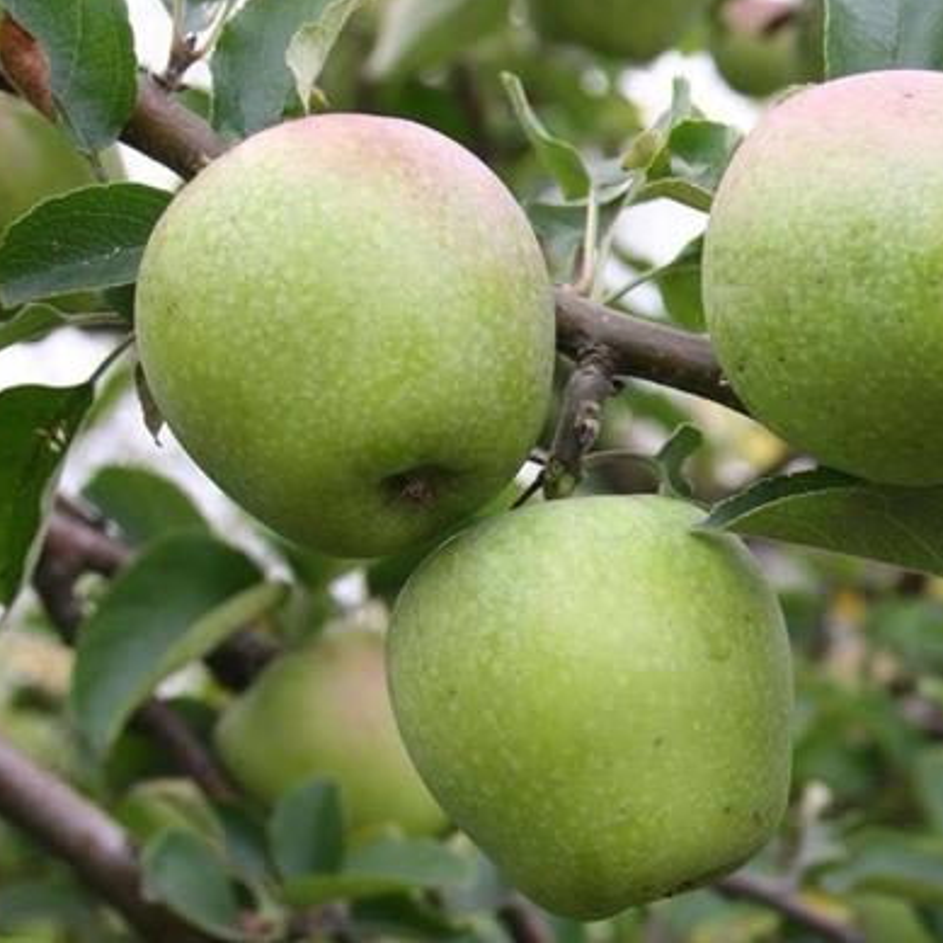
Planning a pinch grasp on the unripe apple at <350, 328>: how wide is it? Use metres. 0.071 metres.
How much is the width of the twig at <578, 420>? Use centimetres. 0.8 centimetres.
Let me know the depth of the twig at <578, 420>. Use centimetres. 60.0 centimetres.
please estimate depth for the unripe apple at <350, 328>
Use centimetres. 55.6 centimetres.
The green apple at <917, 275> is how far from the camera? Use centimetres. 54.0 centimetres.
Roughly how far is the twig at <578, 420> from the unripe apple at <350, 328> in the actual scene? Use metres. 0.060 metres.
